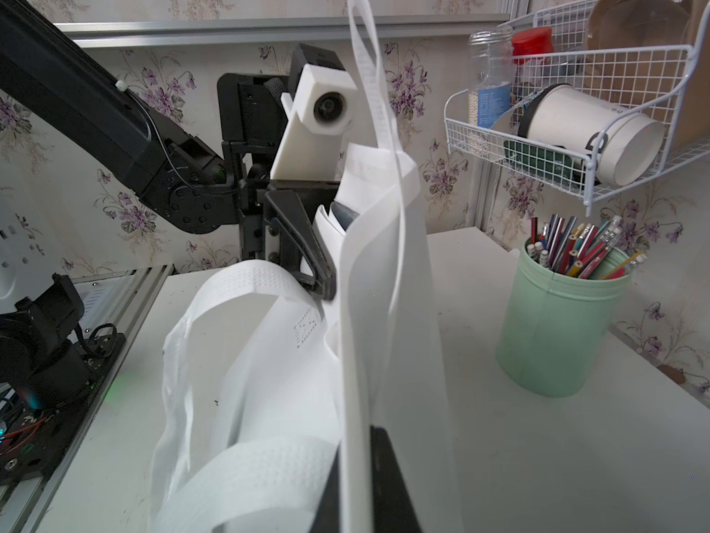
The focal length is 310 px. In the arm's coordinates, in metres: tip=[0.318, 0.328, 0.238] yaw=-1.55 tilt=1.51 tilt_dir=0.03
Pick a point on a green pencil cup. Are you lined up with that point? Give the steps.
Green pencil cup: pixel (559, 310)
Spot straight below the gripper: (361, 444)
Error right in the image ≈ 0.201 m
Error up in the image ≈ 0.201 m
Image right, in the arm's axes = (cos(yaw), sin(yaw)) = (cos(-1.55), sin(-1.55)) = (0.021, -1.000)
Image up, in the arm's axes = (-sin(yaw), cos(yaw)) = (1.000, 0.021)
Move = error right × image right + error up × image up = 0.201 × (0.021, -1.000) + 0.201 × (1.000, 0.021) = (0.205, -0.197) m
New position = tip + move = (0.318, 0.328) + (0.205, -0.197) = (0.523, 0.131) m
Distance to move = √(0.205² + (-0.197)²) = 0.284 m
Lined up (within 0.02 m)? 0.284 ≥ 0.02, so no
